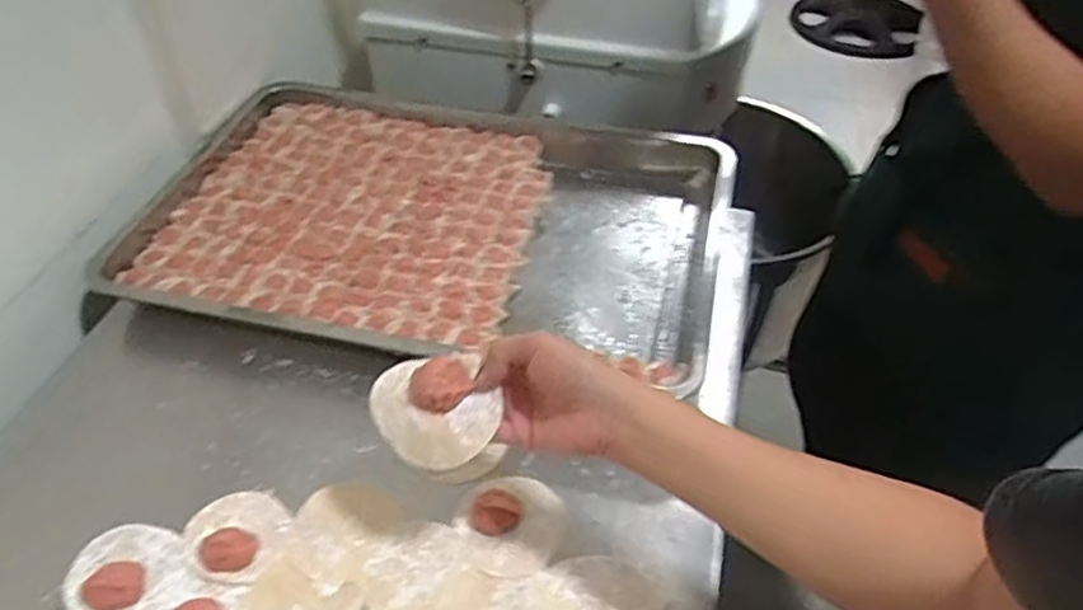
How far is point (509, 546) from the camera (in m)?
0.579
